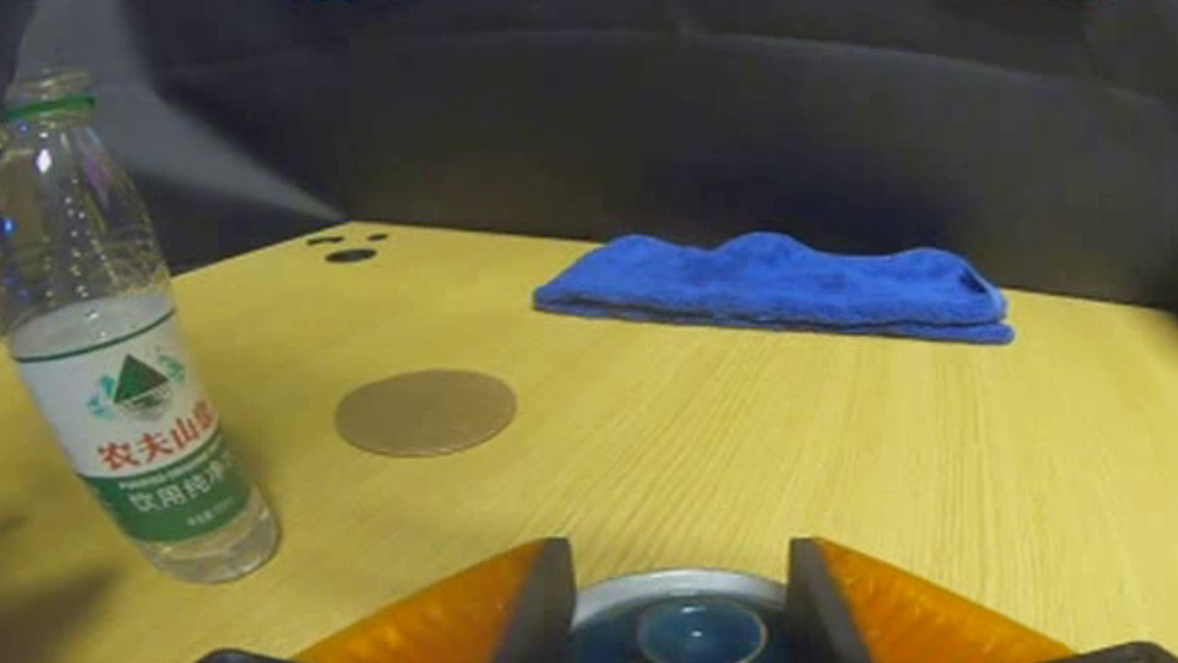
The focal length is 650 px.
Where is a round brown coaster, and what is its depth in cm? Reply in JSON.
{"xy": [424, 411], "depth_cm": 33.4}
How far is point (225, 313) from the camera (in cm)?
46.2
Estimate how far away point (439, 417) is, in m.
0.329
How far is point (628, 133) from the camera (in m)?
0.561
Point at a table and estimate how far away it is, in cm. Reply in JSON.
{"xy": [1103, 484], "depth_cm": 26.7}
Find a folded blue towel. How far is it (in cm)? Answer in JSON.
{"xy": [777, 286], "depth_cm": 49.8}
